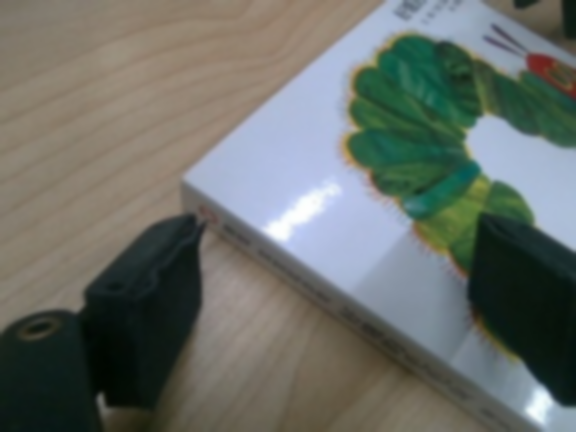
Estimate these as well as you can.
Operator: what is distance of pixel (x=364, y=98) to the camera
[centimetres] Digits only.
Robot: 12.7
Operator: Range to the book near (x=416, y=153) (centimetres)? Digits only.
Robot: 12.4
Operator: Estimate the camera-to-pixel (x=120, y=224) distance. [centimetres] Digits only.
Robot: 10.9
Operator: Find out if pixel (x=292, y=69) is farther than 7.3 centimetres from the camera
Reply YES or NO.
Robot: YES
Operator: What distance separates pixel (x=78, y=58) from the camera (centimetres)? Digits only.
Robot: 13.4
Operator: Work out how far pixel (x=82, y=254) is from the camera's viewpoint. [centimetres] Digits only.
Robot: 10.3
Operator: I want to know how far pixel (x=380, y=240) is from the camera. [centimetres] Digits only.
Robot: 10.7
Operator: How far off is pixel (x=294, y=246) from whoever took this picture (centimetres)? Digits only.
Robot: 10.2
